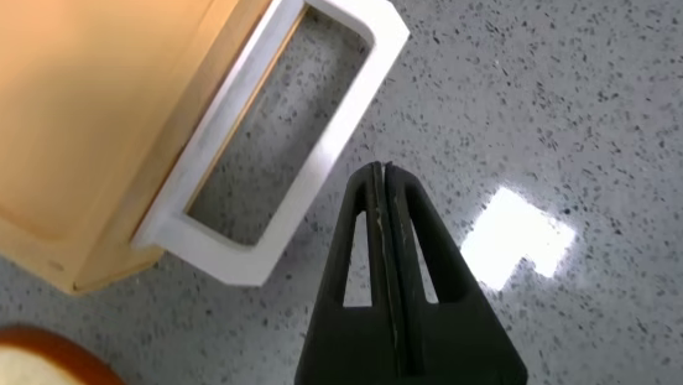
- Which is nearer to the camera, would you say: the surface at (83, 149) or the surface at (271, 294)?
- the surface at (83, 149)
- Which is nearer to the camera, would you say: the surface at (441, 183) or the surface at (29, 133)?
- the surface at (29, 133)
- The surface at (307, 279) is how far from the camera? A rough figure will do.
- 9 inches
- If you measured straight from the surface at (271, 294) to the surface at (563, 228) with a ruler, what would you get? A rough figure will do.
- 7 inches
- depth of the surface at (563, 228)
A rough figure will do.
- 9 inches
